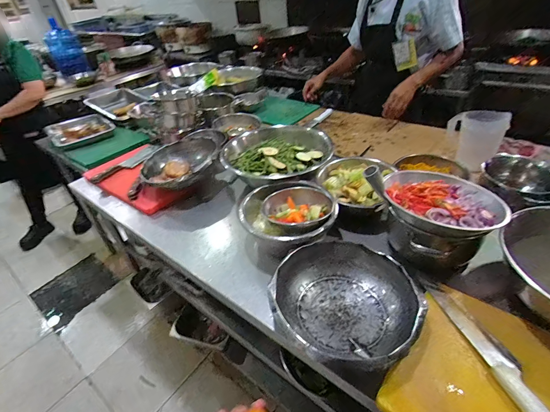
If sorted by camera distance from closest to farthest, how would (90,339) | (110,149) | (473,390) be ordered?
(473,390), (110,149), (90,339)

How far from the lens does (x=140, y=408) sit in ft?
4.36

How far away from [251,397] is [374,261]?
0.99 meters

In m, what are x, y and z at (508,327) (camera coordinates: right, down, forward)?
(0.467, 0.242, 0.595)

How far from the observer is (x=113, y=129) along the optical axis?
4.900 feet

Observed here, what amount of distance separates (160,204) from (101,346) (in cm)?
107.6

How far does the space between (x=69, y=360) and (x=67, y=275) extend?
0.73 m

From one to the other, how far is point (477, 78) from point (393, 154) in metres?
1.58

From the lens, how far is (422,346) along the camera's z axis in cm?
55.3

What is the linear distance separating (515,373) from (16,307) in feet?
8.02

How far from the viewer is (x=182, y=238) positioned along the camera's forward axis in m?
0.88

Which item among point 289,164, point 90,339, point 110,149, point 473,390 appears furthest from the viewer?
point 90,339

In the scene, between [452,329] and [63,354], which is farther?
[63,354]

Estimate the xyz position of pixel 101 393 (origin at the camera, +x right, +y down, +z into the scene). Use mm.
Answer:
(-797, 861, 1369)

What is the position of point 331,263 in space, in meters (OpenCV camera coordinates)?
(0.137, 0.139, 0.718)

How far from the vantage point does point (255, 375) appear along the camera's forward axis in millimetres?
1214

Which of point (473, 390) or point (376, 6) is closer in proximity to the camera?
point (473, 390)

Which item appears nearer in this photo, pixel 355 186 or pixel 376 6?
pixel 355 186

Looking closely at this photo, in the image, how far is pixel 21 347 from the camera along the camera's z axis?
1.62 meters

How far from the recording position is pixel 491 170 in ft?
3.36

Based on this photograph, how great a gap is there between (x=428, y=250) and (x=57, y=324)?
79.67 inches

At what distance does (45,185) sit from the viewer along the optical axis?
90.90 inches

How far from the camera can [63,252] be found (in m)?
2.20
